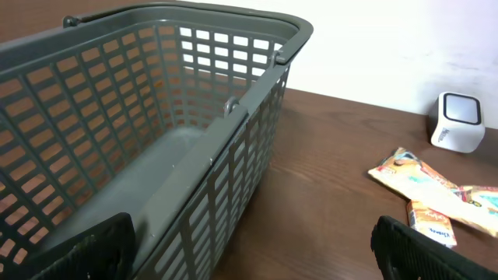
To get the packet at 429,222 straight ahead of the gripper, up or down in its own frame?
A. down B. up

A.

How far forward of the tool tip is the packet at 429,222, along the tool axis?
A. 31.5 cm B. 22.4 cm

B.

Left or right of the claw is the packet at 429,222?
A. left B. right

B.

